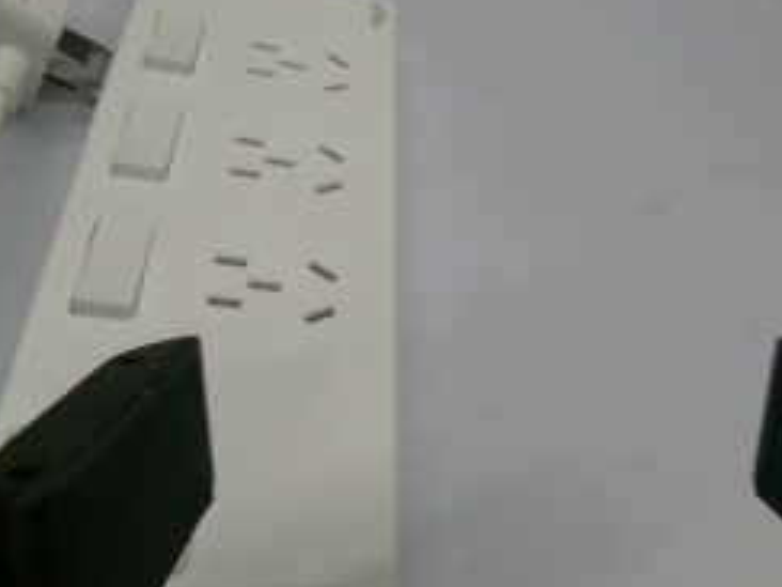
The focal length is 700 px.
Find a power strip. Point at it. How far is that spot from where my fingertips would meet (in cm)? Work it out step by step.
Where the fingertips would meet: at (502, 409), depth ~ 11.2 cm
Power strip: at (225, 242), depth ~ 18.0 cm
Forward = object depth - fingertip depth = 18.0 - 11.2 = 6.8 cm
Right of the fingertips ~ -6.5 cm
Down from the fingertips ~ -3.9 cm
Straight-line distance = sqrt(forward**2 + right**2 + down**2) = sqrt(6.8**2 + (-6.5)**2 + (-3.9)**2) = 10.2 cm
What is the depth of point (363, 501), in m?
0.153
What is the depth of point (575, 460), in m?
0.202
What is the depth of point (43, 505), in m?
0.064
